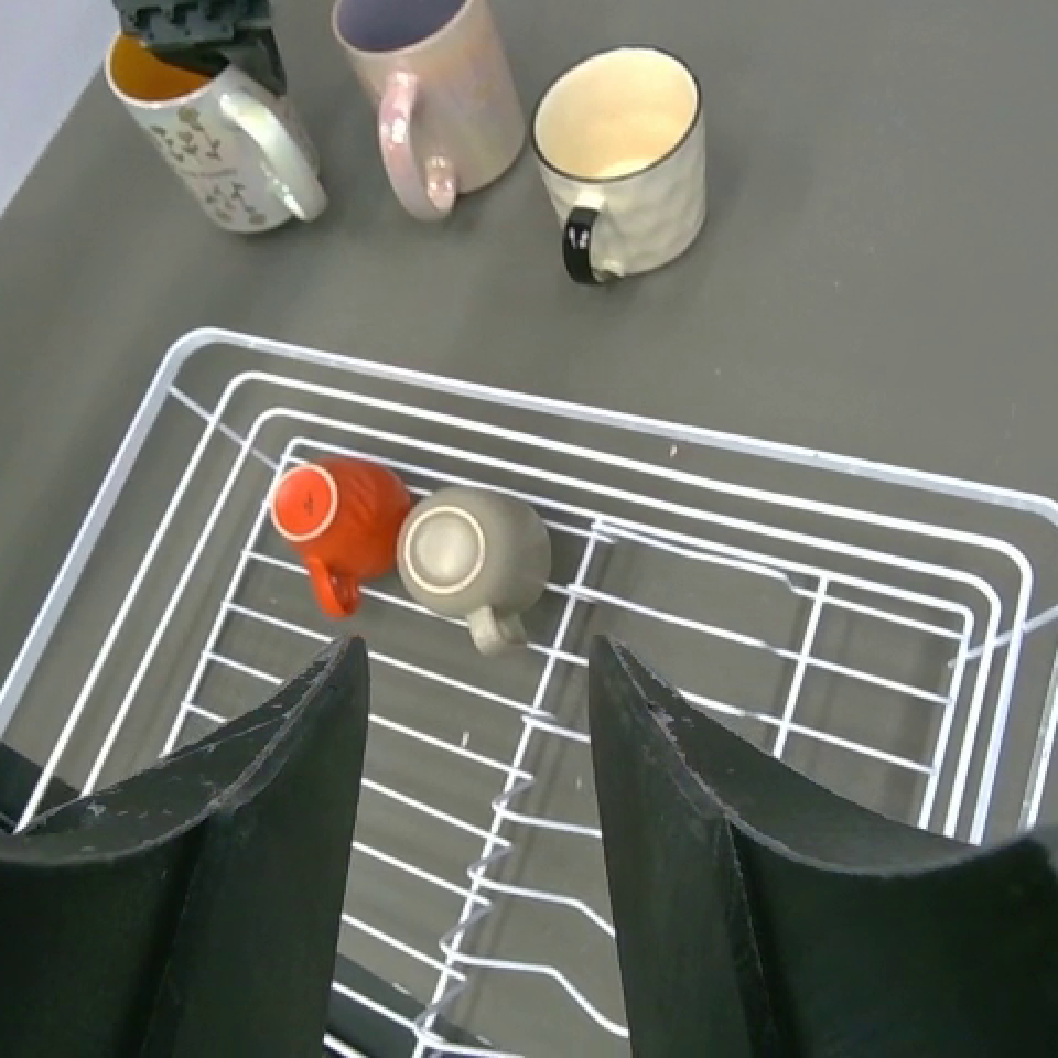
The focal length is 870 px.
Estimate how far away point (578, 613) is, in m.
0.441
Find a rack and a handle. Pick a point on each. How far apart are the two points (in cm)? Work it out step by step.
Rack: at (873, 618), depth ≈ 40.2 cm
Handle: at (426, 192), depth ≈ 49.5 cm
Gap across the image ≈ 32.0 cm
Depth gap = 49.5 − 40.2 = 9.3 cm
Straight-line distance = √(gap across the image² + depth gap²) = √(32.0² + 9.3²) = 33.3 cm
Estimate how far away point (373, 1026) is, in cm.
39.9
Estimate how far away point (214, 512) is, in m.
0.523
